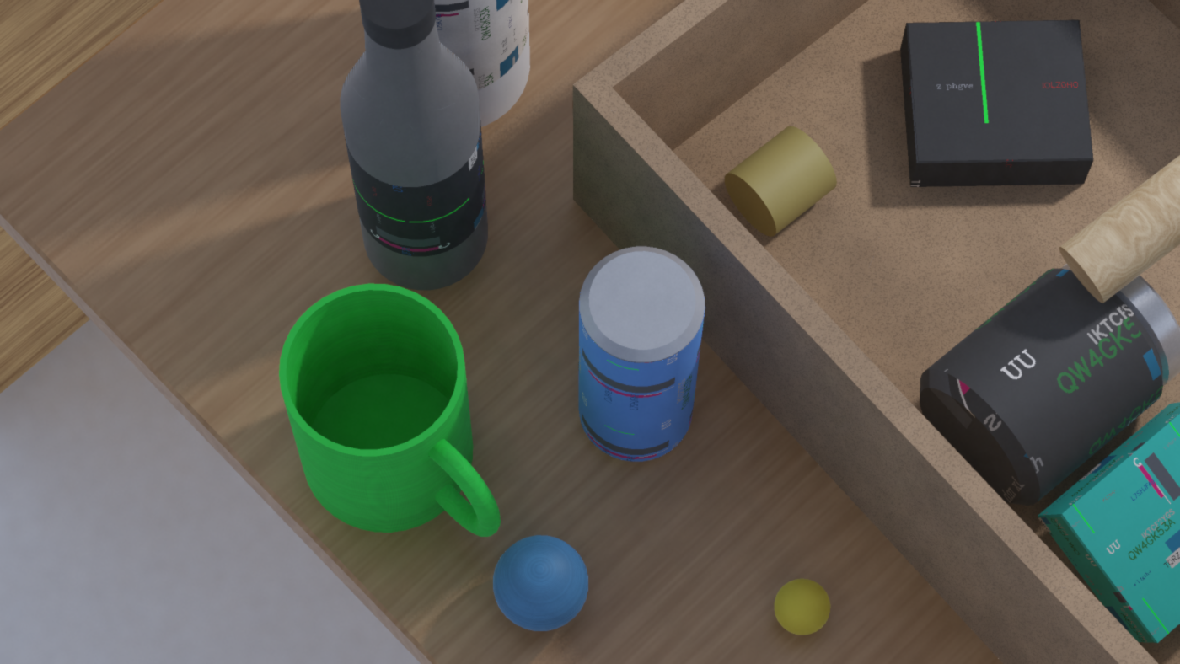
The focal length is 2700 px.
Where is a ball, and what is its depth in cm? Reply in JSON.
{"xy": [801, 607], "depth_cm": 119.8}
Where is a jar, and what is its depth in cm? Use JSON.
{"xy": [1051, 381], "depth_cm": 118.1}
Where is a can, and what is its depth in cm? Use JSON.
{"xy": [639, 352], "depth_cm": 112.7}
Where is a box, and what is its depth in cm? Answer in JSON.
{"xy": [995, 104], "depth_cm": 128.6}
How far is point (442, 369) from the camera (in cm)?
122.5
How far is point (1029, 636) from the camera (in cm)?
116.1
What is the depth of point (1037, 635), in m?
1.151
